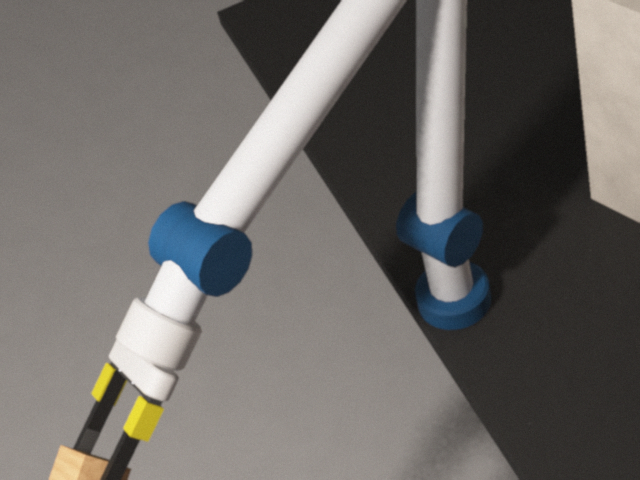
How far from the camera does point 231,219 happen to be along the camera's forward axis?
1364 mm

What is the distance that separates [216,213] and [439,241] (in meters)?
0.361

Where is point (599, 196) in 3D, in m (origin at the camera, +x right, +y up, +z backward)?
(0.361, 0.056, -1.830)

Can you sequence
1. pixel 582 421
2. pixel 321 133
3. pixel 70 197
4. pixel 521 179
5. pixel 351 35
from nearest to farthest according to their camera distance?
1. pixel 351 35
2. pixel 582 421
3. pixel 521 179
4. pixel 321 133
5. pixel 70 197

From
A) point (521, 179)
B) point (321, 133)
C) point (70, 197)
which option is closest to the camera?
point (521, 179)

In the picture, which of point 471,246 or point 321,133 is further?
point 321,133

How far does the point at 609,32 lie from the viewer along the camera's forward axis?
5.264 ft

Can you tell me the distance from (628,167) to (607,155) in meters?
0.032

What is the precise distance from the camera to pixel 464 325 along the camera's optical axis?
68.30 inches

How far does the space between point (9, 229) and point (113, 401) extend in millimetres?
1617

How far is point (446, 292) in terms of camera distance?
171.9 cm

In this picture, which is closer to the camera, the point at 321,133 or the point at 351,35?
the point at 351,35

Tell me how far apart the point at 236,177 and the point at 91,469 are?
315 millimetres

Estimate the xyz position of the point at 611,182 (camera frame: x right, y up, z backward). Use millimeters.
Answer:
(368, 73, -1790)

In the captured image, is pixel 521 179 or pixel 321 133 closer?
pixel 521 179

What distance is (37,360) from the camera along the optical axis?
269.8cm

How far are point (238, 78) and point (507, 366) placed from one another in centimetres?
160.5

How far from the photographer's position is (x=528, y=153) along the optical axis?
192.7cm

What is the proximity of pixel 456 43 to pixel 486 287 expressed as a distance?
1.179ft

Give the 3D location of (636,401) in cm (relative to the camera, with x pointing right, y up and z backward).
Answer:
(36.1, -18.4, -161.8)

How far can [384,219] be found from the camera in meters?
1.898

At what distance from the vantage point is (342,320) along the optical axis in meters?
2.610

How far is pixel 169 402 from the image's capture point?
8.403 ft
